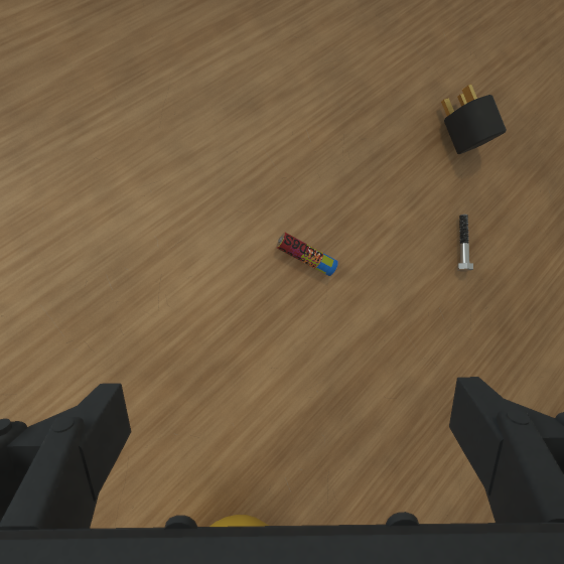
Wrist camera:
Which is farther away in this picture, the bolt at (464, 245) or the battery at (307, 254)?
The bolt

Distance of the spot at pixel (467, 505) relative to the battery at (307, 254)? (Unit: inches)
10.5 in

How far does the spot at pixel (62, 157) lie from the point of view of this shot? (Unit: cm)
26.7 cm

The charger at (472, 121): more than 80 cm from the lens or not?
No

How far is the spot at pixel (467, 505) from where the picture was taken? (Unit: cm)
34.4 cm

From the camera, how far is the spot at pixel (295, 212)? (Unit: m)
0.319 m

